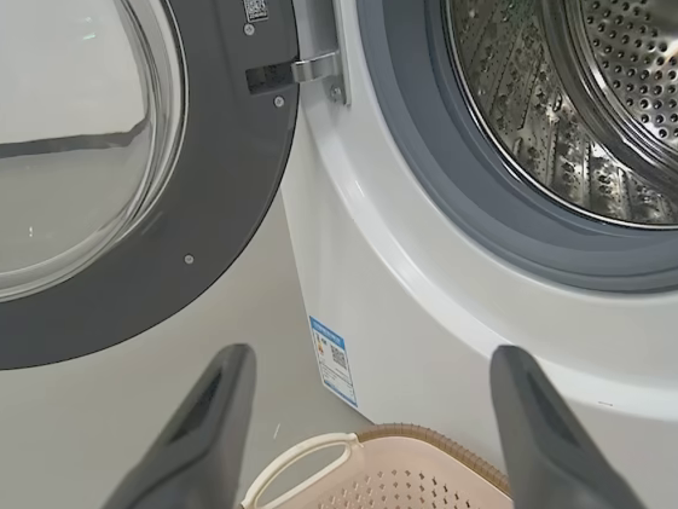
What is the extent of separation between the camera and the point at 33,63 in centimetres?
40.6

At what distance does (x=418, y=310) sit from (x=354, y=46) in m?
0.218

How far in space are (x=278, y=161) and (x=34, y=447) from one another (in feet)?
1.819

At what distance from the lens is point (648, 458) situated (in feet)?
1.226

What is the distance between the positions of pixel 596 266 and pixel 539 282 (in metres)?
0.052

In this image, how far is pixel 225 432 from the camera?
87 mm

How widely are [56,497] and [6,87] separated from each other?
50.7 cm

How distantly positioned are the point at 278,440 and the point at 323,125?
400 millimetres

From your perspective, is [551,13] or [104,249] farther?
[551,13]

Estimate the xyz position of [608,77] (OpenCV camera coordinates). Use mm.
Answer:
(309, -202, 695)

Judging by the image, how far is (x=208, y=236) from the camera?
51.2 centimetres

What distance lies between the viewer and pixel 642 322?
36.3 cm

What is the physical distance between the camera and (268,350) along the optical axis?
0.890 metres

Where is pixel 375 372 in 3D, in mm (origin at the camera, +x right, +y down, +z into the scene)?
(38, 128, 627)

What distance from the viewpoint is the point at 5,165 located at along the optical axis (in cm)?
42.4

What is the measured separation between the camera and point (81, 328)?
0.502m

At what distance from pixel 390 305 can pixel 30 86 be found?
327 millimetres

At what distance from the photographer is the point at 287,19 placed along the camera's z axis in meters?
0.468

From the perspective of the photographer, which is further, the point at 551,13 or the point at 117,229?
the point at 551,13

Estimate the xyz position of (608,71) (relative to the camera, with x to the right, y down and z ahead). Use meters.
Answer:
(0.308, -0.209, 0.694)

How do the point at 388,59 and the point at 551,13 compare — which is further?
the point at 551,13
